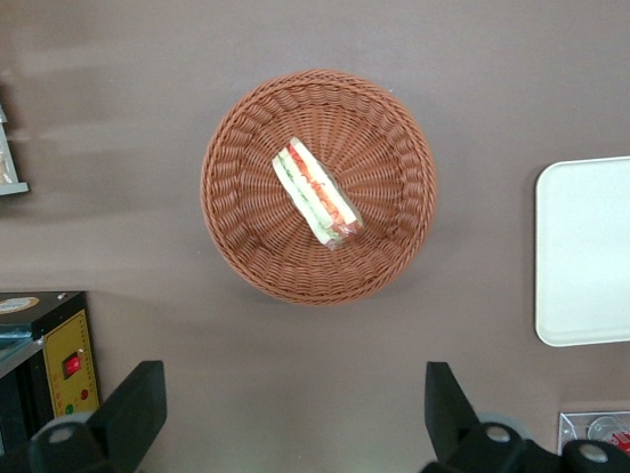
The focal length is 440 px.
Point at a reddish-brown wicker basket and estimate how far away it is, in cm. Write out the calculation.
Pixel: (237, 243)
Edges: (258, 86), (378, 288)
Apparent size = √((378 - 258)² + (288 - 86)²) = 235 px
True size ≈ 29.2 cm
Depth = focal length × true size / apparent size = 440 × 29.2 / 235 = 54.7 cm
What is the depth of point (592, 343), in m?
0.635
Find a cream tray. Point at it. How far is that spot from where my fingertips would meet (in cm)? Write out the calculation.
Where the fingertips would meet: pixel (298, 368), depth ≈ 16.3 cm
Cream tray: pixel (614, 249), depth ≈ 61.3 cm
Forward = object depth - fingertip depth = 61.3 - 16.3 = 45.0 cm
Right of the fingertips ≈ 40.6 cm
Down from the fingertips ≈ -2.0 cm
Distance = √(forward² + right² + down²) = √(45.0² + 40.6² + (-2.0)²) = 60.6 cm
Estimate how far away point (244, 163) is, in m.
0.585
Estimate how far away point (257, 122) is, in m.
0.564
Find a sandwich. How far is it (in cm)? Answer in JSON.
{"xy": [317, 192], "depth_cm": 50.3}
